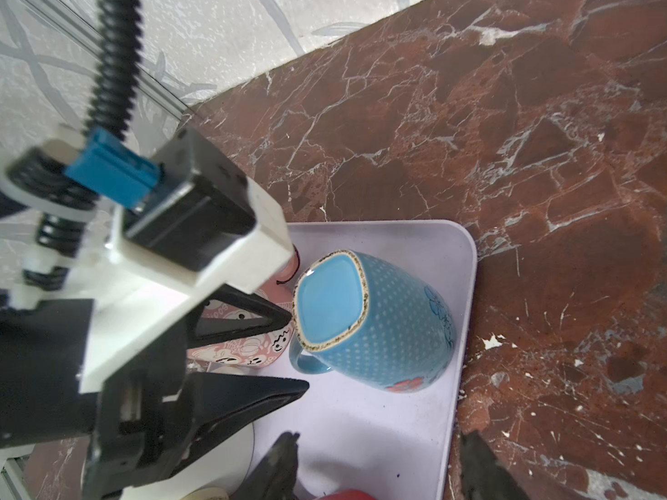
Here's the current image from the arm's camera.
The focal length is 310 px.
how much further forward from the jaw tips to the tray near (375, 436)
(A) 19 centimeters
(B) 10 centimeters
B
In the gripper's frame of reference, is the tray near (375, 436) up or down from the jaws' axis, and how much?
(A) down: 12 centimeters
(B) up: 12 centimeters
A
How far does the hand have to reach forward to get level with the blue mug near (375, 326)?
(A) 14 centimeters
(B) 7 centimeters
B
